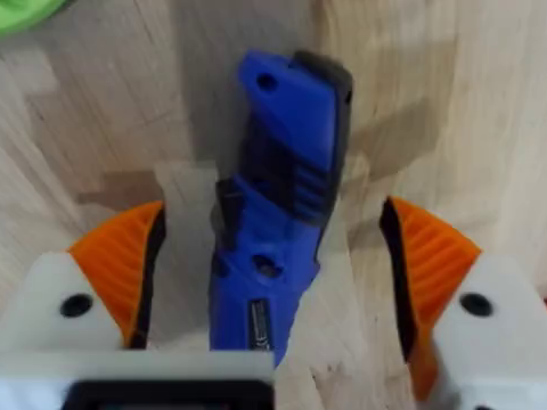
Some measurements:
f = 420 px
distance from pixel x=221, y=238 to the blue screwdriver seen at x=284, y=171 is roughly 4.9 centimeters
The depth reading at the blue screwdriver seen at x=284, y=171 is 16.3 centimeters.
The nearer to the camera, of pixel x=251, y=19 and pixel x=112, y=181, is pixel x=251, y=19.
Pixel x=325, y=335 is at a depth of 30.4 centimeters.
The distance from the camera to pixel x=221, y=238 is 19.1 centimeters.
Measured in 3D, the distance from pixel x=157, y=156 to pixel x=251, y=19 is 7.3 centimeters.
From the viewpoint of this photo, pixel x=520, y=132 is 22.0 centimeters away.
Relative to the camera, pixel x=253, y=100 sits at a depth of 15.1 centimeters.
